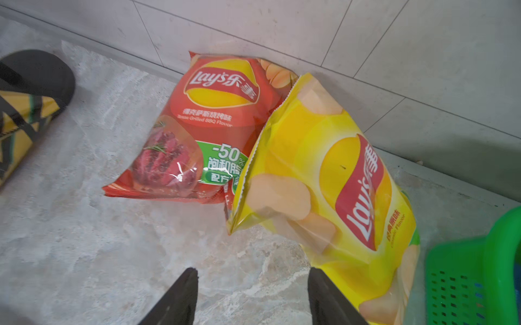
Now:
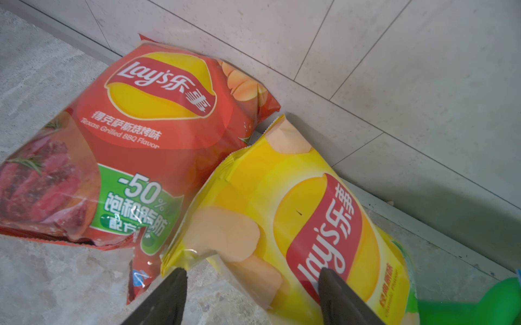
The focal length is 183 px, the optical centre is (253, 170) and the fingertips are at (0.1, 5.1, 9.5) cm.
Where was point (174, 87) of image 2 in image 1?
[232, 83]
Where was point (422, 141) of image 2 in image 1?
[442, 100]
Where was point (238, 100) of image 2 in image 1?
[276, 88]
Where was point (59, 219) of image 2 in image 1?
[180, 179]
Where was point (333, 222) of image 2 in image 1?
[367, 177]
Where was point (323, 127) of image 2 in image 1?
[349, 102]
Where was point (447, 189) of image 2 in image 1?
[473, 141]
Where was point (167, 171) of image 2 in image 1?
[241, 140]
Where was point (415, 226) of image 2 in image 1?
[446, 181]
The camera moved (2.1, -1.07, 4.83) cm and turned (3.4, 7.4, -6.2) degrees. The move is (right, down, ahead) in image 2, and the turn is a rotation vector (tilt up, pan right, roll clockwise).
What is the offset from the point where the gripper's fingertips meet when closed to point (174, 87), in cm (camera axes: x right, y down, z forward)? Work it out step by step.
In image 1: (232, 83)
Lens distortion: small
Corrected for the turn = (232, 83) rotated by (-3.4, -7.4, 6.2) degrees = (217, 91)
Shift in x = 217 - 174 = 43 px
Pixels from centre = 217 - 253 = -36 px
Depth = (focal length * move right - pixels from centre * move ahead) / shift = (183 * 2.1 - (-36) * 4.83) / 43 = (384.3 - (-173.88)) / 43 = 558.18 / 43 = 13.0 cm
Right of the camera ~ -5.6 cm
Down from the camera ~ -5.5 cm
Offset = (right, down, depth) - fingertips = (-5.6, -5.5, 13.0) - (0.1, 5.1, 9.5) = (-5.7, -10.6, 3.5) cm
Would closing now pinch that exact spot? no
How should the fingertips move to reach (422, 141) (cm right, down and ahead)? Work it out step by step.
In image 1: (442, 100)
Lens distortion: small
Corrected for the turn = (442, 100) rotated by (-3.4, -7.4, 6.2) degrees = (401, 136)
Shift in x = 401 - 422 = -21 px
Pixels from centre = 401 - 253 = 148 px
Depth = (focal length * move right - pixels from centre * move ahead) / shift = (183 * 2.1 - 148 * 4.83) / (-21) = (384.3 - 714.84) / (-21) = -330.54 / (-21) = 15.7 cm
Right of the camera ~ 14.6 cm
Down from the camera ~ -2.3 cm
Offset = (right, down, depth) - fingertips = (14.6, -2.3, 15.7) - (0.1, 5.1, 9.5) = (14.5, -7.4, 6.2) cm
Would closing now pinch that exact spot? no
